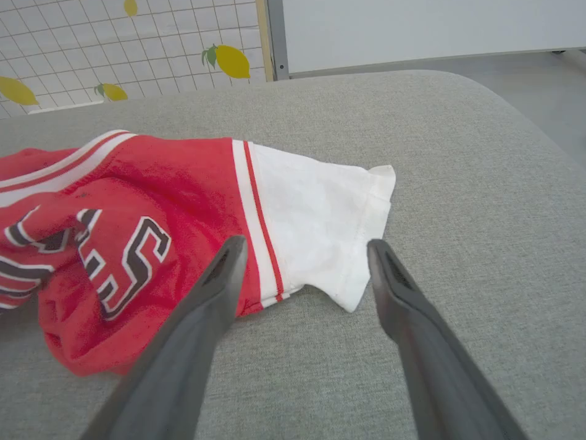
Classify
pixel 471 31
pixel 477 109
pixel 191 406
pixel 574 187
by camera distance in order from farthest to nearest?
1. pixel 471 31
2. pixel 477 109
3. pixel 574 187
4. pixel 191 406

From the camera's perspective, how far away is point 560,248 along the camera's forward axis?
0.207 meters

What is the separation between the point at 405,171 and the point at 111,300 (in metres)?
0.222

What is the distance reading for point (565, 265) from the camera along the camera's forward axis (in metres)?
0.198

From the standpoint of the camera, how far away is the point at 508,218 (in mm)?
222

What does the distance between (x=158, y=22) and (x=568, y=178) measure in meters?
0.839

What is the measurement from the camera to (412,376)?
0.068 metres

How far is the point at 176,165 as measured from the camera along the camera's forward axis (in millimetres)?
190

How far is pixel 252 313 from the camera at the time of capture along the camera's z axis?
0.173 meters

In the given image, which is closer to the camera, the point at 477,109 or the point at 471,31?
the point at 477,109

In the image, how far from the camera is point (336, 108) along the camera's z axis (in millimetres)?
314

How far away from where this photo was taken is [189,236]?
0.626 feet

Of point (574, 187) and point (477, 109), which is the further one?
point (477, 109)

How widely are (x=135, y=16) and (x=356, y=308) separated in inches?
33.19

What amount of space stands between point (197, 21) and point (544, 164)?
2.517ft

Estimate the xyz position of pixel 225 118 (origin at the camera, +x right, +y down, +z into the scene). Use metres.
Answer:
(-0.069, -0.103, 0.307)

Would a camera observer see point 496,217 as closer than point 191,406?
No

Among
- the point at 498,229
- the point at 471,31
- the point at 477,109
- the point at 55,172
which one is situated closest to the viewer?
the point at 55,172

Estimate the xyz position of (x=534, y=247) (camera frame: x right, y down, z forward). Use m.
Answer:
(0.168, 0.019, 0.207)

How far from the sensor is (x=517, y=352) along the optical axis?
161 millimetres

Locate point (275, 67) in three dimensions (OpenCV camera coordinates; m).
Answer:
(-0.057, -0.488, 0.959)

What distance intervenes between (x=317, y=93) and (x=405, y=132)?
0.375ft

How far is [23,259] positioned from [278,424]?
0.498 feet
